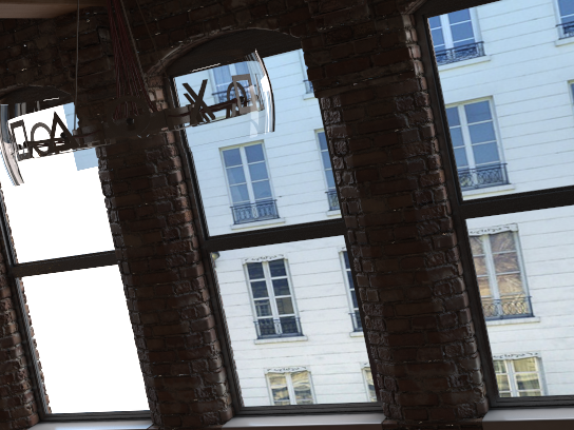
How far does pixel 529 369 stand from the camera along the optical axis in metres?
4.73

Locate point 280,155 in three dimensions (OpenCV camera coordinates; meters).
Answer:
(-0.04, -0.32, 5.08)

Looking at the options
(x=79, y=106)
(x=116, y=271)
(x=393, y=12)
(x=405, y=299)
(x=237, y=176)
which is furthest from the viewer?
(x=116, y=271)

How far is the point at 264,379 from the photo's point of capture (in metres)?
5.35

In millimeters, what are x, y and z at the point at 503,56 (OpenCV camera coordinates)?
(1026, -756, 4523)

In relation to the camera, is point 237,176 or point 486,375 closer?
point 486,375

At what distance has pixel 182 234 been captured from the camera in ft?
17.2

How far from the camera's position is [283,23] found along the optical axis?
15.3ft

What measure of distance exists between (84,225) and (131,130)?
3503 millimetres

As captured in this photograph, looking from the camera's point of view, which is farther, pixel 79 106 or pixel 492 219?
pixel 492 219

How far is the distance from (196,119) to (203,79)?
0.35ft

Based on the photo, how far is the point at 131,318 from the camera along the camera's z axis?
18.1 feet

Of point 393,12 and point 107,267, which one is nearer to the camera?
point 393,12

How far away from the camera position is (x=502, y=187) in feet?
15.2

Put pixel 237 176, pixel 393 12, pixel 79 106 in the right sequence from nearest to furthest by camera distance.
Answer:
pixel 79 106 → pixel 393 12 → pixel 237 176

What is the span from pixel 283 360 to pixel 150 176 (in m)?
1.27

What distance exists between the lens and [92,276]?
18.7 ft

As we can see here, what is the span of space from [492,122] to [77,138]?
9.04 ft

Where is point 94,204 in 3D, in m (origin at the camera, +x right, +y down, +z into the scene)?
(-1.17, -0.06, 5.63)

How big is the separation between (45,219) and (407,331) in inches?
95.4

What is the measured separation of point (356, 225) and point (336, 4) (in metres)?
1.12

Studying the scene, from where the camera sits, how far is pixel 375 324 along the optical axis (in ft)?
16.0

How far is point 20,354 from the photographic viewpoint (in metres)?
5.98
